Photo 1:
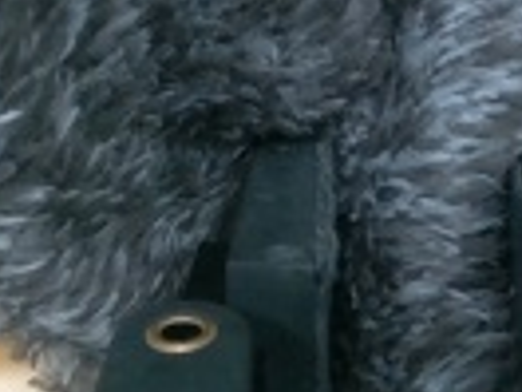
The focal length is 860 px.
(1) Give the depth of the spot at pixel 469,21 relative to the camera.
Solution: 9.1 centimetres
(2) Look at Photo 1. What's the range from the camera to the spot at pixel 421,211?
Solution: 9.2 centimetres
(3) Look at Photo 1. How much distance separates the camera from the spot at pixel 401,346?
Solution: 9.1 centimetres
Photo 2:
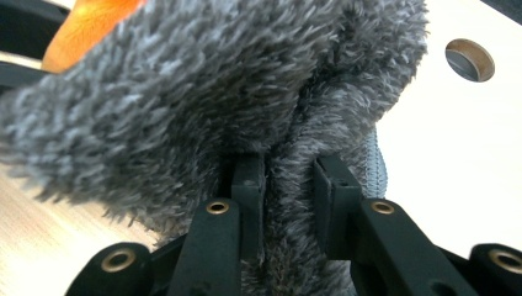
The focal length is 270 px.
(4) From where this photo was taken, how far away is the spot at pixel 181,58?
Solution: 6.1 centimetres
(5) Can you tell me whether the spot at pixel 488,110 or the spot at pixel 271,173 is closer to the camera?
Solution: the spot at pixel 271,173
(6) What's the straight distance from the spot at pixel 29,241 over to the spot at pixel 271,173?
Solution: 16.6 centimetres
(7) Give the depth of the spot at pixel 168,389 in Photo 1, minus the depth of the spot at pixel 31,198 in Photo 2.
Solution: -10.3 centimetres
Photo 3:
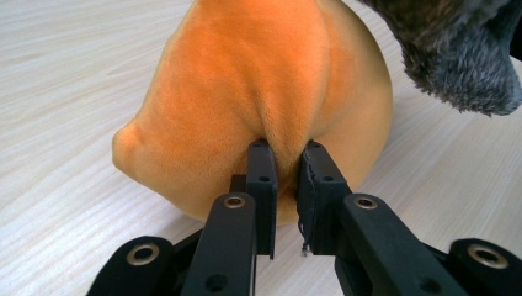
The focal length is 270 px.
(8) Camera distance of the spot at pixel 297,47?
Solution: 9.2 centimetres
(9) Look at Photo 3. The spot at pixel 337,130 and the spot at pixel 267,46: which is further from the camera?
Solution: the spot at pixel 337,130
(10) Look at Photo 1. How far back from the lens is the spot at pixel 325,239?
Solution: 8.4 centimetres
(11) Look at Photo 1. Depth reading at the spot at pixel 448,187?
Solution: 9.1 centimetres
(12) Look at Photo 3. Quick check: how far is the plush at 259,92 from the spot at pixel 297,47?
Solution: 2.0 centimetres
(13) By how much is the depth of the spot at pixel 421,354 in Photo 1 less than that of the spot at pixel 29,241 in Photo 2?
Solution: 6.9 centimetres
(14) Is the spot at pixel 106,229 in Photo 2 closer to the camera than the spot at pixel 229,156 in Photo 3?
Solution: no
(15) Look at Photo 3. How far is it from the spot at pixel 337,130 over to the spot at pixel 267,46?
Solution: 4.9 centimetres
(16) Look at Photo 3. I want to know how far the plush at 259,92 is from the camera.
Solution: 9.3 centimetres
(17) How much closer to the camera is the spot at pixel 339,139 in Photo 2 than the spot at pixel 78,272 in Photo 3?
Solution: 5.8 centimetres
